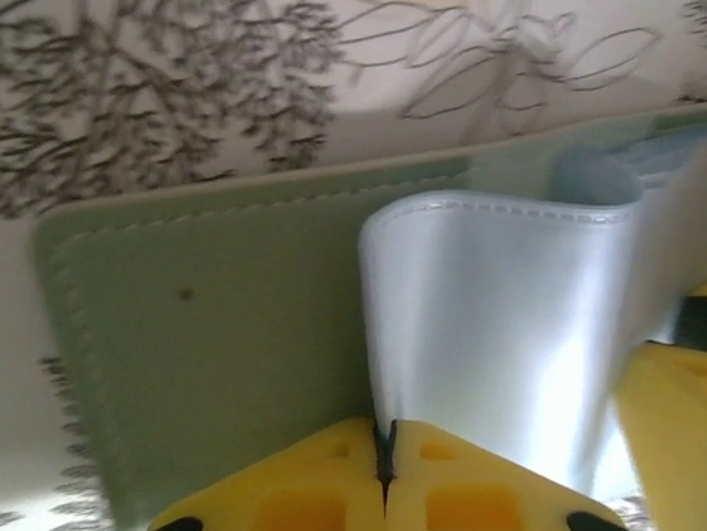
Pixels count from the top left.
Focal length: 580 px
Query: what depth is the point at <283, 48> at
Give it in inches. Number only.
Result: 3
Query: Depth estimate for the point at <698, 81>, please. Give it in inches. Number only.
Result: 4
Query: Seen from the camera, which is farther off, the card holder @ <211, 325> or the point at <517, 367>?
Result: point at <517, 367>
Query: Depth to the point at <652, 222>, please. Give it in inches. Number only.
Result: 4
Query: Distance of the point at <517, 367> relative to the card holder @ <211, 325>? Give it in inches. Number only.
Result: 2
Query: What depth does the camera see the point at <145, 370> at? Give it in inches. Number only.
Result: 3
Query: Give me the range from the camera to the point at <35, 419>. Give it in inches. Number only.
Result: 3
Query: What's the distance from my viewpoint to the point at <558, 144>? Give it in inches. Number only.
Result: 4
